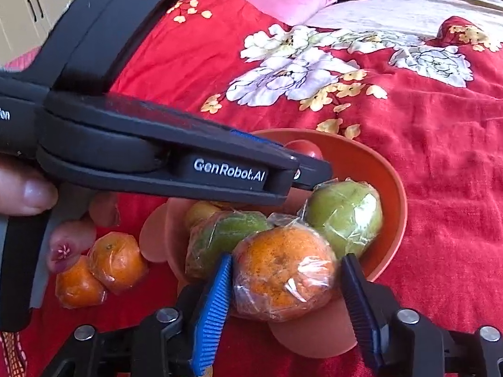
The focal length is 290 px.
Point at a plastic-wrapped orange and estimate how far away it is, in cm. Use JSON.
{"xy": [285, 266], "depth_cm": 10.1}
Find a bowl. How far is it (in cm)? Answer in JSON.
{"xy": [322, 334], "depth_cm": 11.1}
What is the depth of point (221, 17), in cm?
40.9
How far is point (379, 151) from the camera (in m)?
0.197
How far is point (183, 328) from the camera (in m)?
0.073
